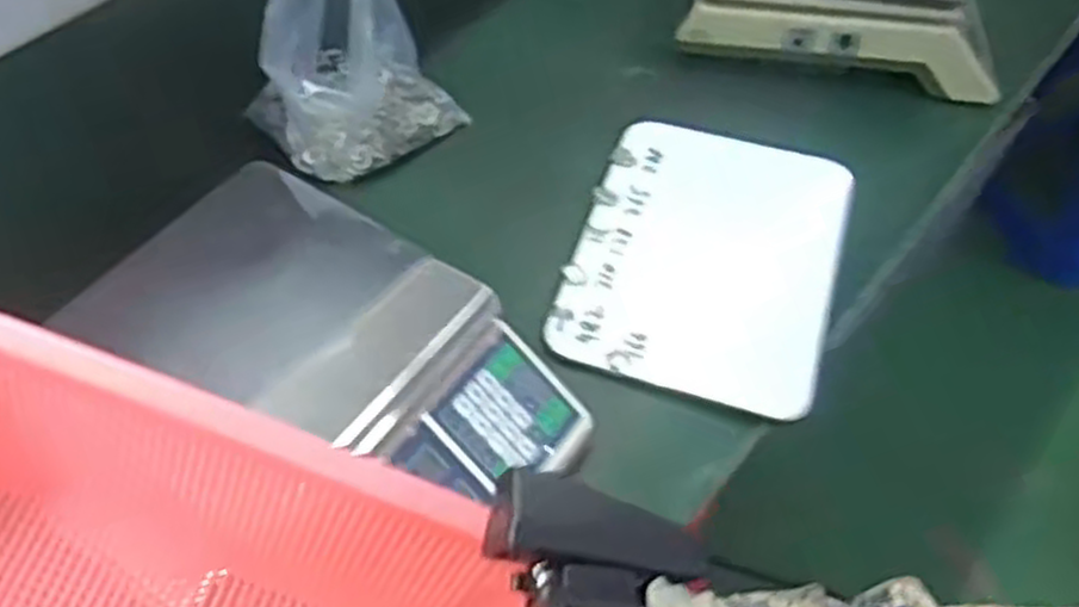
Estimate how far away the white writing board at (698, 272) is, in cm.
79.9
